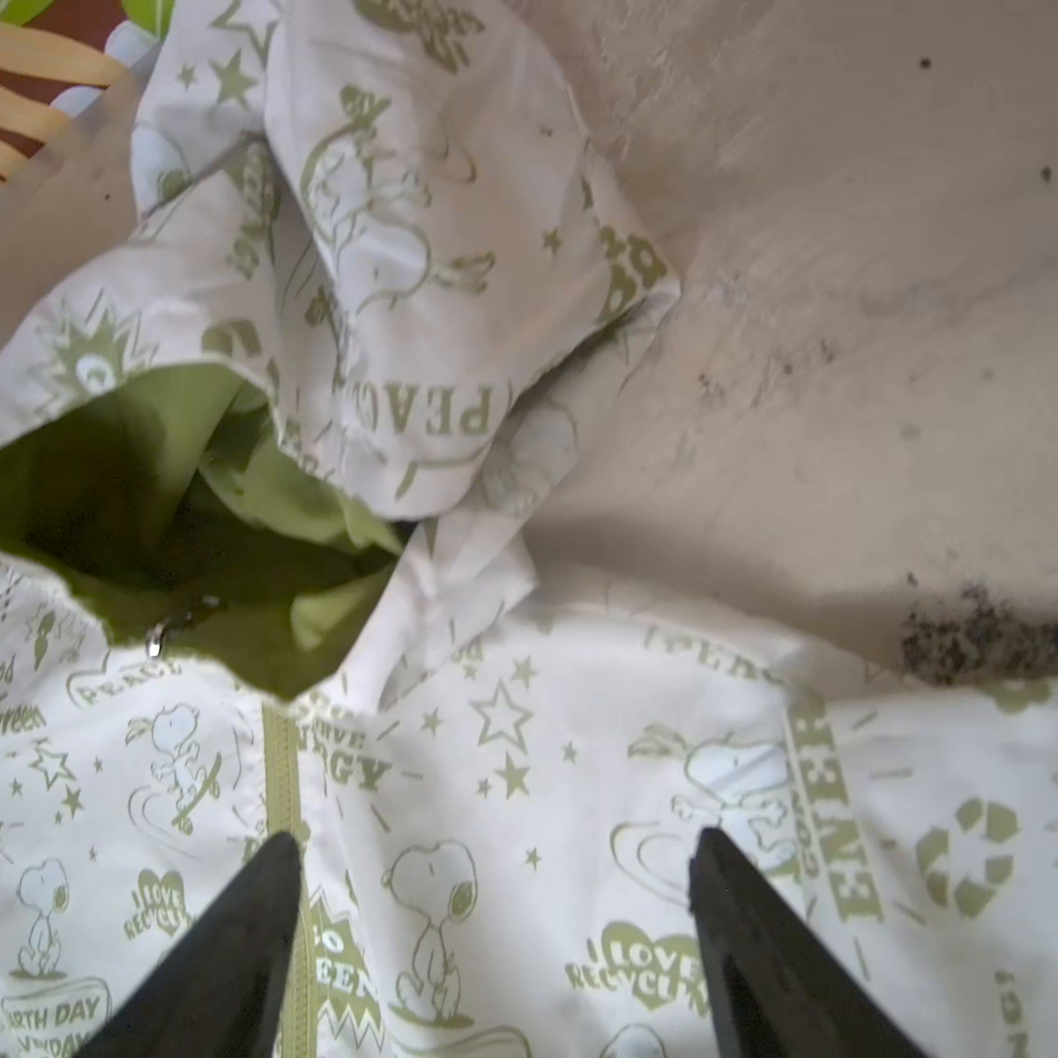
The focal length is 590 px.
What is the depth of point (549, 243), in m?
0.17
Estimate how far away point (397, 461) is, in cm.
15.2
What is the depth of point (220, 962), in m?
0.07
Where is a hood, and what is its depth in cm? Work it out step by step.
Position in the image: (279, 420)
Edges: (132, 234), (574, 461)
Size in pixels = √((574 - 132)² + (461 - 234)²) = 497 px
Real size ≈ 13.7 cm
Distance from the camera = focal length × real size / size in pixels = 590 × 13.7 / 497 = 16.3 cm
